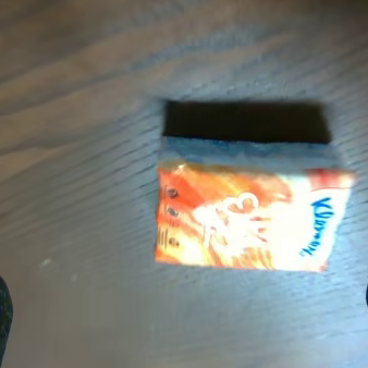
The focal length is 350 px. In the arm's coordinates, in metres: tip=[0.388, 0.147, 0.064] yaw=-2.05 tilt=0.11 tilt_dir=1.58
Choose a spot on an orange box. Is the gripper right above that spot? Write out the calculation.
Orange box: pixel (255, 218)
Where the gripper would land: (192, 201)
Gap right in the picture ≈ 0.026 m
Gap up in the picture ≈ -0.006 m
Picture right, in the arm's axes = (cos(yaw), sin(yaw)) = (cos(-2.05), sin(-2.05)) = (-0.461, -0.887)
Picture up, in the arm's axes = (-sin(yaw), cos(yaw)) = (0.887, -0.461)
Move = gap right * picture right + gap up * picture up = 0.026 * (-0.461, -0.887) + (-0.006) * (0.887, -0.461) = (-0.017, -0.020) m
Target = tip + move = (0.388, 0.147) + (-0.017, -0.020) = (0.371, 0.127) m
Distance to move = sqrt((-0.017)^2 + (-0.020)^2) = 0.026 m
Lined up (within 0.02 m)? 0.026 >= 0.02, so no
